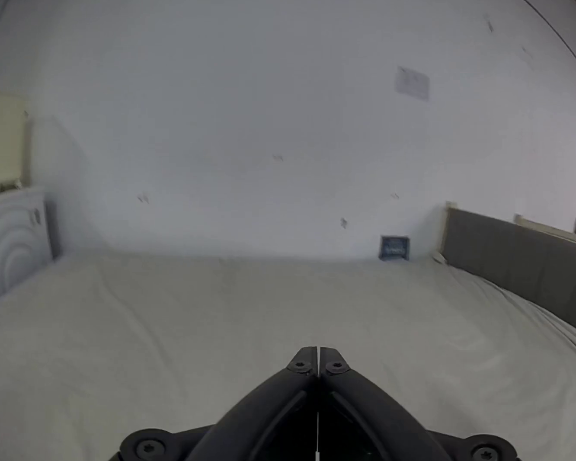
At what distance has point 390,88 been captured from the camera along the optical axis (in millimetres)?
1057

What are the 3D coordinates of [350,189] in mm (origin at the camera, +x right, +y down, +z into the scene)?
(298, -202, 1153)

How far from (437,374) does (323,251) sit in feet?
2.751

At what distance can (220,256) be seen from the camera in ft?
3.787

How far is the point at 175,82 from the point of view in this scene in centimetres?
95.4

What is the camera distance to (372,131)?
1.102m

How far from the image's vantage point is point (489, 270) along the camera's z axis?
80.7 centimetres

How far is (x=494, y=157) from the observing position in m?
1.199

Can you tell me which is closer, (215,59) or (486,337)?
(486,337)

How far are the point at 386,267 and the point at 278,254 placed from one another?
1.687 feet

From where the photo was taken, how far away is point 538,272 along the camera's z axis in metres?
0.555

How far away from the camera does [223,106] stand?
3.313 ft

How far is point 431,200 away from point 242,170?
1.017 meters

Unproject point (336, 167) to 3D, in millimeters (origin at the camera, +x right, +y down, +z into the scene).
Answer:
(223, -299, 1124)

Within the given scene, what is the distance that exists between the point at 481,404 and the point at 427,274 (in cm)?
72.9

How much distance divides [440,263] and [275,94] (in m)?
1.179

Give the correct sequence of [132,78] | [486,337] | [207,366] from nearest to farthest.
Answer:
[207,366] → [486,337] → [132,78]

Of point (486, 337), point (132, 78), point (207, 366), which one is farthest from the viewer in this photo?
point (132, 78)

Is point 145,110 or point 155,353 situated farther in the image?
point 145,110

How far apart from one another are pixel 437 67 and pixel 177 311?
1692mm

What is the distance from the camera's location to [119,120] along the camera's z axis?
958 millimetres

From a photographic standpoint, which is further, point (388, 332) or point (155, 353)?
point (388, 332)

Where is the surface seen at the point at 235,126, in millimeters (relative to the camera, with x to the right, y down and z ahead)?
(-242, -464, 1037)
